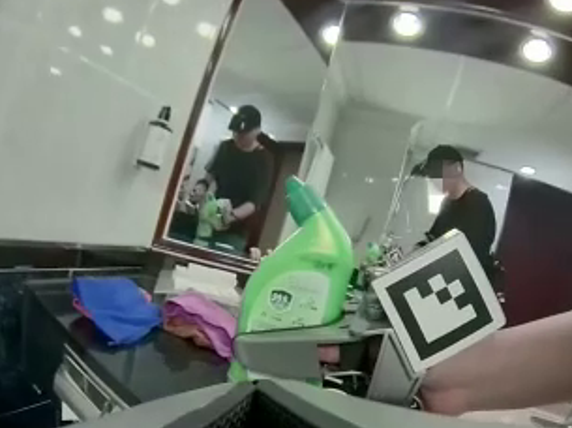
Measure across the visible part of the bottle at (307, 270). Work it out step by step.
Actual size ≈ 6.7 cm
Opposite edges: (269, 255), (348, 286)
Size in the image = √((348 - 269)² + (286 - 255)²) = 85 px
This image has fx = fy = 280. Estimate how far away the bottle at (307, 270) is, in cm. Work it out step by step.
Depth = focal length · actual size / size in the image = 280 · 6.7 / 85 = 22.1 cm
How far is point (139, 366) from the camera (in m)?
0.422
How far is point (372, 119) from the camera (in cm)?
206.7
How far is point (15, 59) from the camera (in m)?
0.377
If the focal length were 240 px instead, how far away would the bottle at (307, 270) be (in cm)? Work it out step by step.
Depth = focal length · actual size / size in the image = 240 · 6.7 / 85 = 18.9 cm
